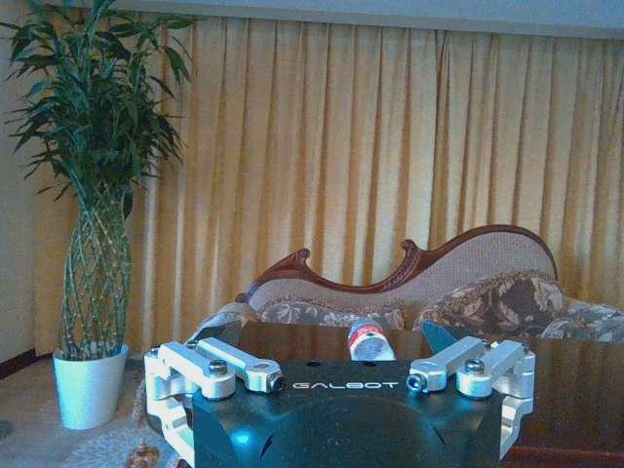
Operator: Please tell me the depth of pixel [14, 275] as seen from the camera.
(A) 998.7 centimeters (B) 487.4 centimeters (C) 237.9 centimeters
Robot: (C) 237.9 centimeters
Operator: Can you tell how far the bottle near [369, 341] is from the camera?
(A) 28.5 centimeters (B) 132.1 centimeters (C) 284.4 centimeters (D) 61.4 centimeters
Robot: (D) 61.4 centimeters
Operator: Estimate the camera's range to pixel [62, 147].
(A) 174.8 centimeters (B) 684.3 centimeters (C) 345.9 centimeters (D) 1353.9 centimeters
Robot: (A) 174.8 centimeters
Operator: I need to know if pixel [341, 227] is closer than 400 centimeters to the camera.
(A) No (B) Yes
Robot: (B) Yes
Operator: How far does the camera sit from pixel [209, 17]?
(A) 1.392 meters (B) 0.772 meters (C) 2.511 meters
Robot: (C) 2.511 meters
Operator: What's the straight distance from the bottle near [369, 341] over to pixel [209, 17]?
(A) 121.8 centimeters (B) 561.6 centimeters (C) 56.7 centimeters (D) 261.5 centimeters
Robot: (D) 261.5 centimeters
